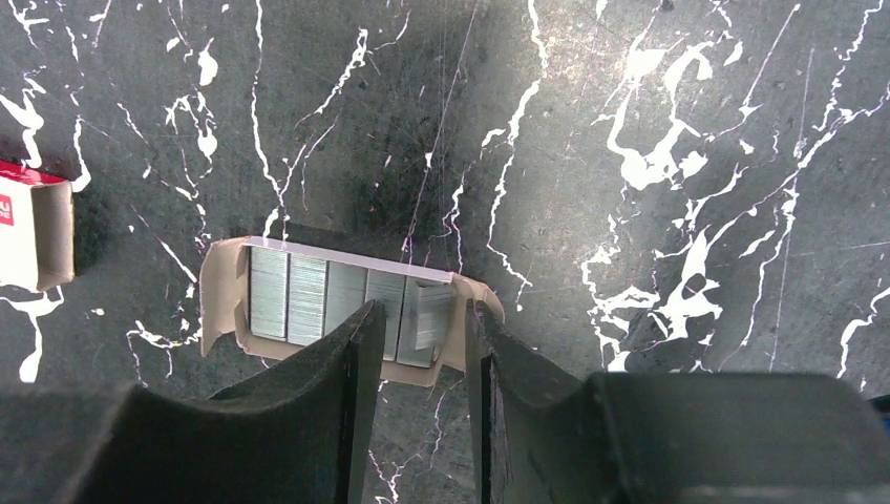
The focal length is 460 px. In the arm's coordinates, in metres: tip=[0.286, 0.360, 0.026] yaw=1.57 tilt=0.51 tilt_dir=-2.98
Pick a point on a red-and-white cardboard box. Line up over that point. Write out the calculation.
Red-and-white cardboard box: at (35, 193)
Spot straight below the gripper: (423, 303)
Offset right in the picture ≈ -0.115 m
Offset up in the picture ≈ 0.039 m
Picture right, in the arm's axes = (cos(yaw), sin(yaw)) = (cos(1.57), sin(1.57)) = (0.001, 1.000)
Picture up, in the arm's axes = (-sin(yaw), cos(yaw)) = (-1.000, 0.001)
Move = offset right × picture right + offset up × picture up = -0.115 × (0.001, 1.000) + 0.039 × (-1.000, 0.001) = (-0.039, -0.115) m
New position = tip + move = (0.286, 0.360) + (-0.039, -0.115) = (0.247, 0.245) m
Length of the move = √((-0.039)² + (-0.115)²) = 0.121 m
Already lined up (within 0.02 m)? 0.121 ≥ 0.02, so no
